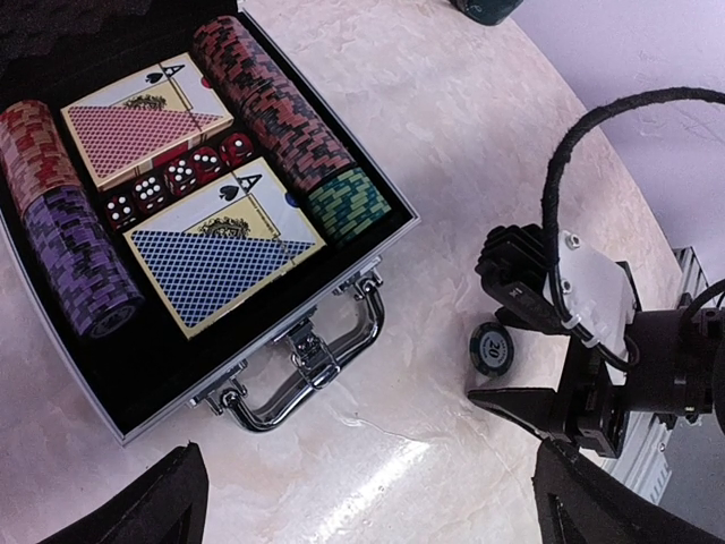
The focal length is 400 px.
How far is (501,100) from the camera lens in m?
0.372

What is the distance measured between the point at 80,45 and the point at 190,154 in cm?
10.6

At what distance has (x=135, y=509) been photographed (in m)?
0.061

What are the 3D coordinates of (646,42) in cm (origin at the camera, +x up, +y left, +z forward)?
(31.7, -38.9, 39.0)

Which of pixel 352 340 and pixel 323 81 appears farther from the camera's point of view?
pixel 323 81

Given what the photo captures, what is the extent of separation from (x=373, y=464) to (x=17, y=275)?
9.21 inches

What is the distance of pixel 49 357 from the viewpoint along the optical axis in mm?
164

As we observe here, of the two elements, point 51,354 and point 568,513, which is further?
point 51,354

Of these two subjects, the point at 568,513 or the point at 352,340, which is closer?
the point at 568,513

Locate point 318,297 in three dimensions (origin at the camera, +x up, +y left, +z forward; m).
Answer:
(-0.012, 0.022, 0.199)

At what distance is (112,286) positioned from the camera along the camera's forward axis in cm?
15.4

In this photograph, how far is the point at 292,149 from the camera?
213 millimetres

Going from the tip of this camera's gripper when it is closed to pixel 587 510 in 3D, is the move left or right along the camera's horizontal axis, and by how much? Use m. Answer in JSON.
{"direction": "right", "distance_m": 0.046}

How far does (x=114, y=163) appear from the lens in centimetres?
18.3

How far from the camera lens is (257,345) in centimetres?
18.0

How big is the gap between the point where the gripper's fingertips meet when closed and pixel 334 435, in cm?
12.7

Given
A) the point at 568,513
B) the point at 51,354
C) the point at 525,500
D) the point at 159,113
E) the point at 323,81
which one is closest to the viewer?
the point at 568,513

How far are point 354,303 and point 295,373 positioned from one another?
56mm

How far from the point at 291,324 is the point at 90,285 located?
9.8 cm

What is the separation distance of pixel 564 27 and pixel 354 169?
490 millimetres

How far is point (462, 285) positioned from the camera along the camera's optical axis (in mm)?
279

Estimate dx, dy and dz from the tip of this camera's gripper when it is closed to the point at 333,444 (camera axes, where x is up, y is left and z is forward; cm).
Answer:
(-4.6, 1.8, 11.8)

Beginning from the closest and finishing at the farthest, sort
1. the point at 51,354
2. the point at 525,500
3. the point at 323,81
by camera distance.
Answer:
the point at 51,354 → the point at 525,500 → the point at 323,81

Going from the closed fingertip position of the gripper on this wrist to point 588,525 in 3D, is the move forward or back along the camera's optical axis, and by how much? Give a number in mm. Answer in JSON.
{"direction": "back", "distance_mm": 30}

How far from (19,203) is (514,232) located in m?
0.237

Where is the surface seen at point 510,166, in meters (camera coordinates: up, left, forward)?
(0.098, -0.135, 0.343)

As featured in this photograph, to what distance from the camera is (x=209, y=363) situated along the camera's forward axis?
0.562 feet
